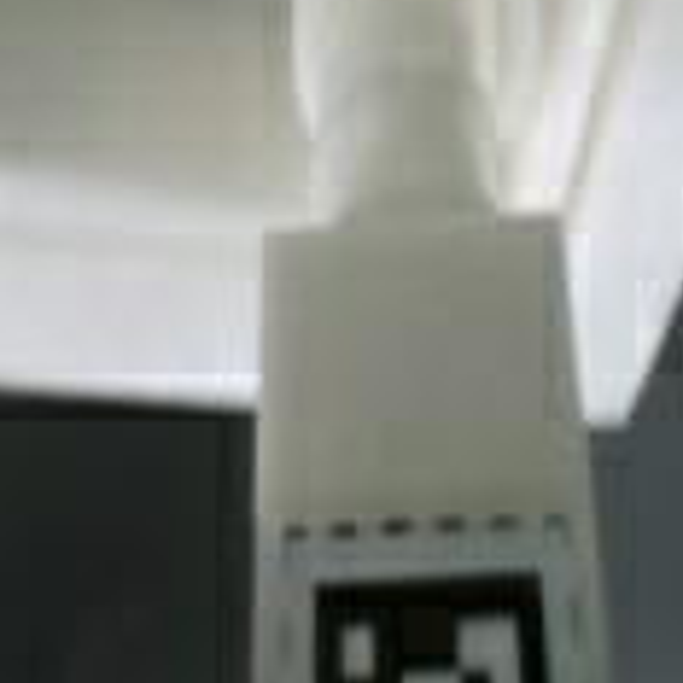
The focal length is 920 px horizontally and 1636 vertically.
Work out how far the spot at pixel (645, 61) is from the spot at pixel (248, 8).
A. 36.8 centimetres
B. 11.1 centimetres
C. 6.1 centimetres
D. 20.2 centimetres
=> C.
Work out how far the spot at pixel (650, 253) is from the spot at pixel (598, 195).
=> 1.2 centimetres
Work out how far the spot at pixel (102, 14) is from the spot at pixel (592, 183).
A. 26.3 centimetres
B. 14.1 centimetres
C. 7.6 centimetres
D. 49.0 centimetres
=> C.
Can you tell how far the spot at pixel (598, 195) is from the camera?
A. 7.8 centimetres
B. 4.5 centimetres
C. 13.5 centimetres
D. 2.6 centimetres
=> C.
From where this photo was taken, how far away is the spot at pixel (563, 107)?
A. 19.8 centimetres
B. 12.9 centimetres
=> B.
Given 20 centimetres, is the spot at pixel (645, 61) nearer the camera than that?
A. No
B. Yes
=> B.
